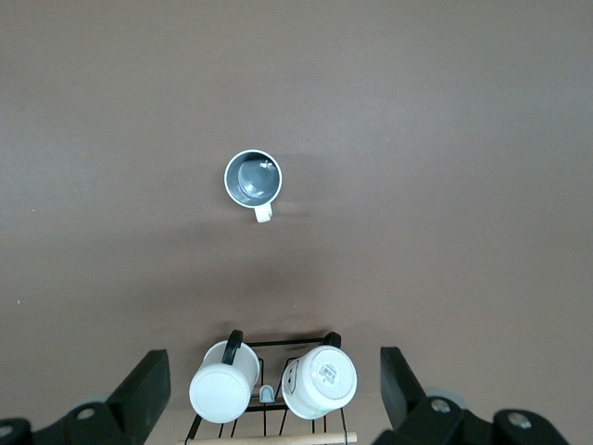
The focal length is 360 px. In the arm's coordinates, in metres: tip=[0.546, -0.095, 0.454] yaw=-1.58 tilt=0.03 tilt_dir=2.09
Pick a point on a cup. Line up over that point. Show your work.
Cup: pixel (320, 379)
Spot straight below the gripper: (295, 224)
Gap right in the picture ≈ 0.034 m
Gap up in the picture ≈ -0.202 m
Picture right, in the arm's axes = (cos(yaw), sin(yaw)) = (cos(-1.58), sin(-1.58)) = (-0.009, -1.000)
Picture up, in the arm's axes = (-sin(yaw), cos(yaw)) = (1.000, -0.009)
Move = gap right × picture right + gap up × picture up = 0.034 × (-0.009, -1.000) + (-0.202) × (1.000, -0.009) = (-0.202, -0.032) m
Target = tip + move = (0.546, -0.095) + (-0.202, -0.032) = (0.344, -0.127) m
Distance to move = √((-0.202)² + (-0.032)²) = 0.205 m
Lined up already (within 0.02 m)? 0.205 ≥ 0.02, so no
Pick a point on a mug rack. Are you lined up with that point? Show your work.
Mug rack: pixel (332, 338)
Spot straight below the gripper: (295, 224)
Gap right in the picture ≈ 0.057 m
Gap up in the picture ≈ -0.176 m
Picture right, in the arm's axes = (cos(yaw), sin(yaw)) = (cos(-1.58), sin(-1.58)) = (-0.009, -1.000)
Picture up, in the arm's axes = (-sin(yaw), cos(yaw)) = (1.000, -0.009)
Move = gap right × picture right + gap up × picture up = 0.057 × (-0.009, -1.000) + (-0.176) × (1.000, -0.009) = (-0.177, -0.055) m
Target = tip + move = (0.546, -0.095) + (-0.177, -0.055) = (0.369, -0.150) m
Distance to move = √((-0.177)² + (-0.055)²) = 0.185 m
Lined up (within 0.02 m)? 0.185 ≥ 0.02, so no
